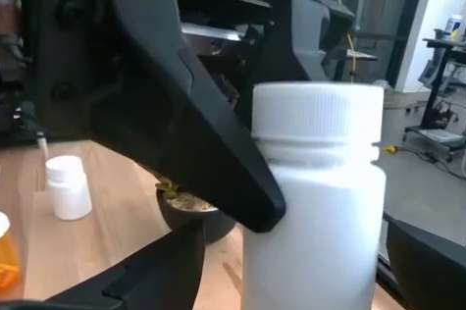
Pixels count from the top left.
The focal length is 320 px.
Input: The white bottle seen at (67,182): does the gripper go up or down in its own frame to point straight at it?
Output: down
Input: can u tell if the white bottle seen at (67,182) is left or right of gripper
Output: left
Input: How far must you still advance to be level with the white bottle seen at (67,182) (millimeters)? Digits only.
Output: 241
